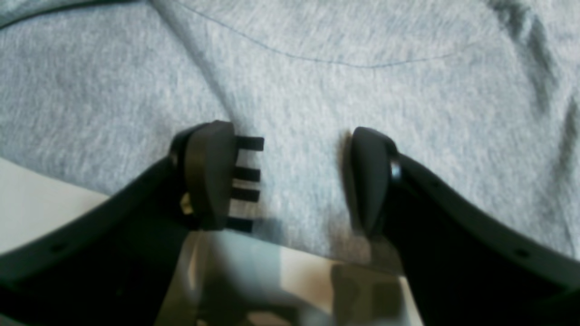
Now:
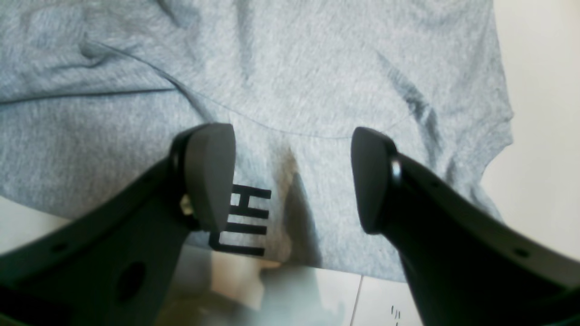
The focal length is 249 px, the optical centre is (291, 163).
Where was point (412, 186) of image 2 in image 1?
on the gripper
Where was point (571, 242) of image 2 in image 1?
out of view
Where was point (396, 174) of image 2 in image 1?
on the gripper
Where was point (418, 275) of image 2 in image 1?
on the gripper
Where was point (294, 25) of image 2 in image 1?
out of view
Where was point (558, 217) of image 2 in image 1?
out of view
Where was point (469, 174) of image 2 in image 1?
out of view
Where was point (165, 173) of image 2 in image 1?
on the gripper
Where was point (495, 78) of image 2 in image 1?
out of view
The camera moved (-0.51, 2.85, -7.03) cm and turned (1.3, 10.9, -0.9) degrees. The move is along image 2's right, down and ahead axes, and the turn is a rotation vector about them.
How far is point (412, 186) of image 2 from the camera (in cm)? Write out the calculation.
Match in image 1: it moves with the camera, so can't triangulate
Depth ≈ 7.5 cm
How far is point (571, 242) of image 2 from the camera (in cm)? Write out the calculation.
Match in image 1: out of view, so can't triangulate
Depth ≈ 23.7 cm
